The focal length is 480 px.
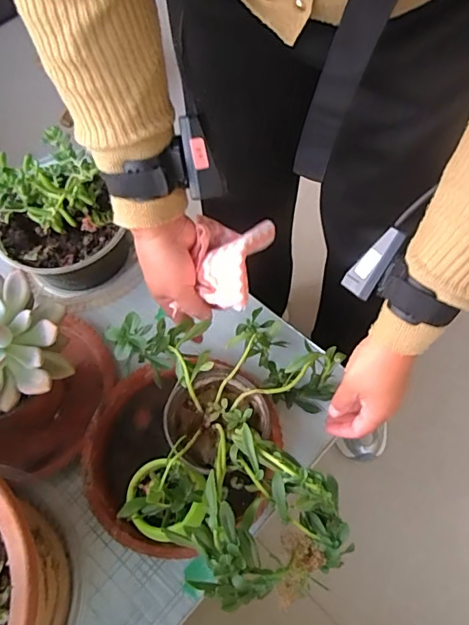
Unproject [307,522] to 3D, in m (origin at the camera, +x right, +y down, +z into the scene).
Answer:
(0.070, 0.203, 0.445)

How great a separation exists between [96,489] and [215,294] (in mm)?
237

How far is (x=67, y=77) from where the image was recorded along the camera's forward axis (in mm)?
368

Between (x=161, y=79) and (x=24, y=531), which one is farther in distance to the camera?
(x=161, y=79)

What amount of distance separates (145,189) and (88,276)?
0.262 metres

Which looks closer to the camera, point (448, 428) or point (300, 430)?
point (300, 430)

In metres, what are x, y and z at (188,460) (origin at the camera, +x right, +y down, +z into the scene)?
(-0.043, 0.142, 0.450)

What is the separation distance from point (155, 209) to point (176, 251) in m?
0.047

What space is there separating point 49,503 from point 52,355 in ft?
0.570

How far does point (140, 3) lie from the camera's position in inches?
14.07

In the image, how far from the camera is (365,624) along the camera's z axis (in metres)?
0.836

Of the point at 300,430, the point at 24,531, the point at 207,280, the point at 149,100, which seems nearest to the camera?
the point at 24,531

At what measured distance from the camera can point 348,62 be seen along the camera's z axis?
14.57 inches

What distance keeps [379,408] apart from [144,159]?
0.992 feet

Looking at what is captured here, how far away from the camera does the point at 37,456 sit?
1.754 ft

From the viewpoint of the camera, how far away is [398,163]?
49.9cm

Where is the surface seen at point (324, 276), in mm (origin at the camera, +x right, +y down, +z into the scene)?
(168, -66, 880)

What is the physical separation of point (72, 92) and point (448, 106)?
333 mm

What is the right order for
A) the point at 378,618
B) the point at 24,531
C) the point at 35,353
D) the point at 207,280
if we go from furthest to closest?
the point at 378,618, the point at 207,280, the point at 35,353, the point at 24,531

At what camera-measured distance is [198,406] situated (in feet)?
1.593

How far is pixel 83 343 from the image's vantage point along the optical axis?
58.3 centimetres

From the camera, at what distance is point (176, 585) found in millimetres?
463

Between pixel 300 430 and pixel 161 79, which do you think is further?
pixel 300 430
